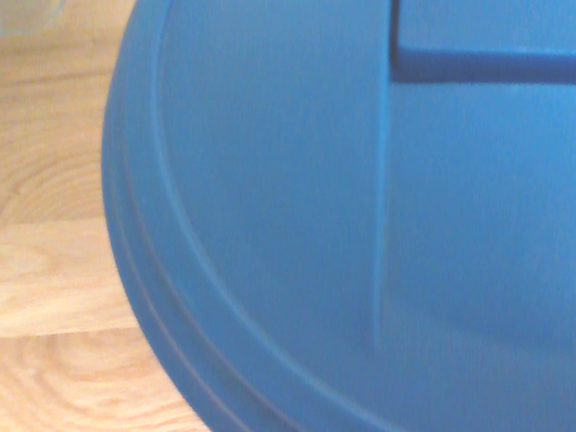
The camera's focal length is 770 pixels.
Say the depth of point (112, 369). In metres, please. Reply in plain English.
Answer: The estimated depth of point (112, 369) from the camera is 0.343 metres.
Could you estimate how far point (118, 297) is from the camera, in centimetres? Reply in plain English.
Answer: Seen from the camera, point (118, 297) lies at a depth of 35.5 centimetres.
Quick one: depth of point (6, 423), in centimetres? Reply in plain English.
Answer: The camera is separated from point (6, 423) by 33.5 centimetres.
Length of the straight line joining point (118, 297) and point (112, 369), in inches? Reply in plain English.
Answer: Taking depth into account, point (118, 297) and point (112, 369) are 1.3 inches apart.
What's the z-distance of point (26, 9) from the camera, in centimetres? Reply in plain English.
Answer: Measured from the camera, point (26, 9) is 39.7 centimetres away.
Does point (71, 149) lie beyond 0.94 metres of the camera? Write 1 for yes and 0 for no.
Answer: 0
